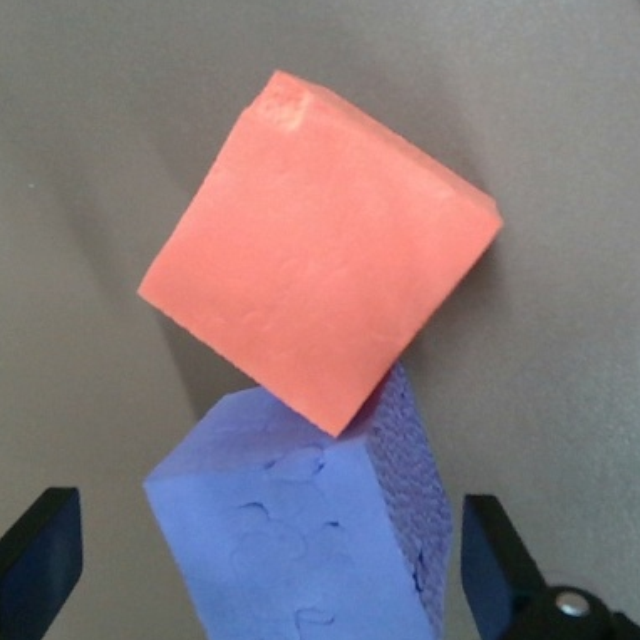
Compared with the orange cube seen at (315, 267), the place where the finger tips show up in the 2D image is lower.
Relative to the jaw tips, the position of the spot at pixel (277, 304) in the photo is higher.
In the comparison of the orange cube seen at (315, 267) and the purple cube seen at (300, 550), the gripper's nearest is the purple cube.
